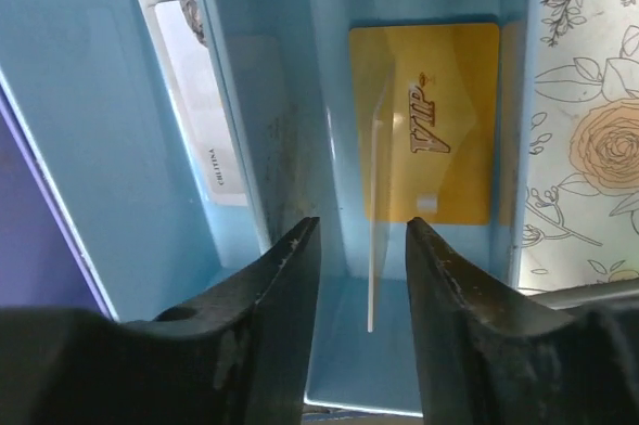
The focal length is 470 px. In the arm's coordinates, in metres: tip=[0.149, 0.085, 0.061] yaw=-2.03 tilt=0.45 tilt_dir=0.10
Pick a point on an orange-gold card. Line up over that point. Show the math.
Orange-gold card: pixel (422, 66)
Spot straight below the gripper: (394, 154)
Error right in the picture ≈ 0.010 m
Error up in the picture ≈ 0.037 m
Picture right, in the arm's axes = (cos(yaw), sin(yaw)) = (cos(-2.03), sin(-2.03)) = (-0.443, -0.896)
Picture up, in the arm's axes = (-sin(yaw), cos(yaw)) = (0.896, -0.443)
Move = error right × picture right + error up × picture up = 0.010 × (-0.443, -0.896) + 0.037 × (0.896, -0.443) = (0.029, -0.025) m
Goal = tip + move = (0.149, 0.085) + (0.029, -0.025) = (0.178, 0.060) m
Length of the move = √(0.029² + (-0.025)²) = 0.038 m
Lined up before moving (within 0.02 m)? 0.038 ≥ 0.02, so no
